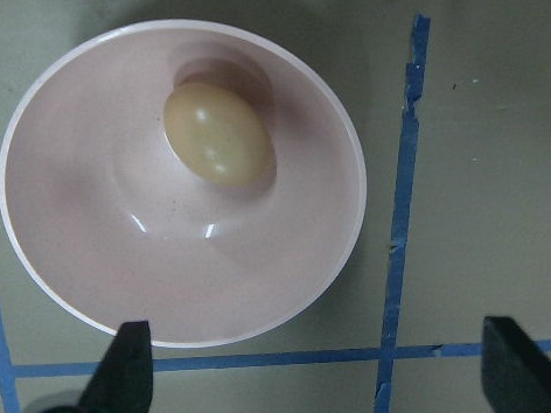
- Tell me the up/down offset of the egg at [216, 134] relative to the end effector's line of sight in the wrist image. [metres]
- up: 0.050 m
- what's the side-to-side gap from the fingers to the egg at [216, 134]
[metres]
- left: 0.038 m
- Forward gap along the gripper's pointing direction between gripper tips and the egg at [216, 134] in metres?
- about 0.093 m
